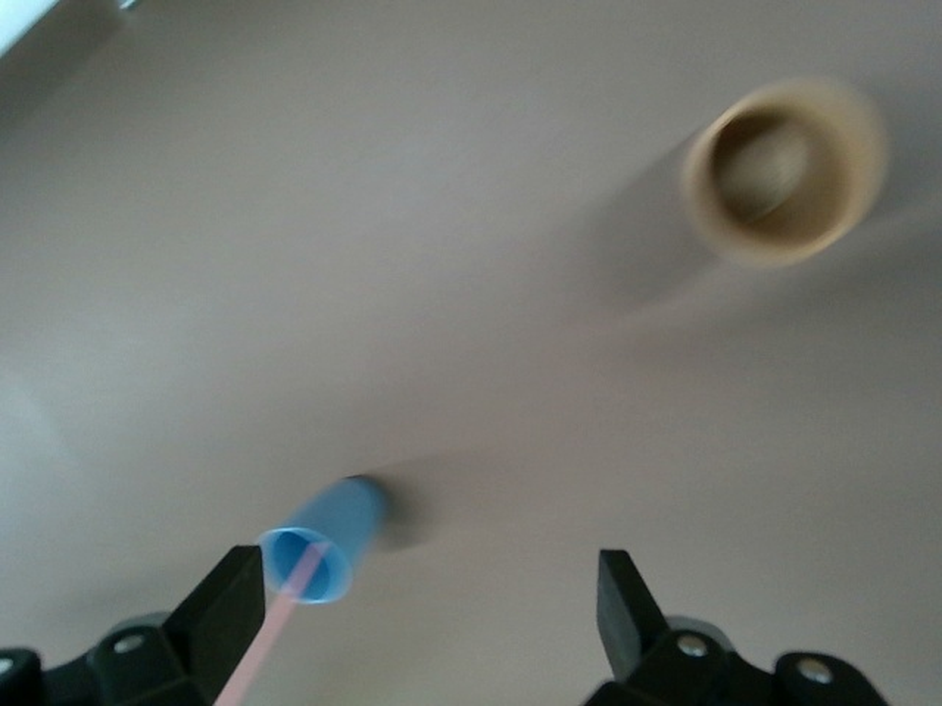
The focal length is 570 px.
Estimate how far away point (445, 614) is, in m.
0.59
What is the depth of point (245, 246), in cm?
51.9
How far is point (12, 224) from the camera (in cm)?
59.0
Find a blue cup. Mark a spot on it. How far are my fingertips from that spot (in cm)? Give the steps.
Where the fingertips would meet: pixel (437, 562), depth ~ 16.4 cm
Blue cup: pixel (342, 518), depth ~ 51.3 cm
Ahead = object depth - fingertip depth = 51.3 - 16.4 = 34.9 cm
Right of the fingertips ~ -10.9 cm
Down from the fingertips ~ 8.8 cm
Distance = sqrt(ahead**2 + right**2 + down**2) = sqrt(34.9**2 + (-10.9)**2 + 8.8**2) = 37.6 cm
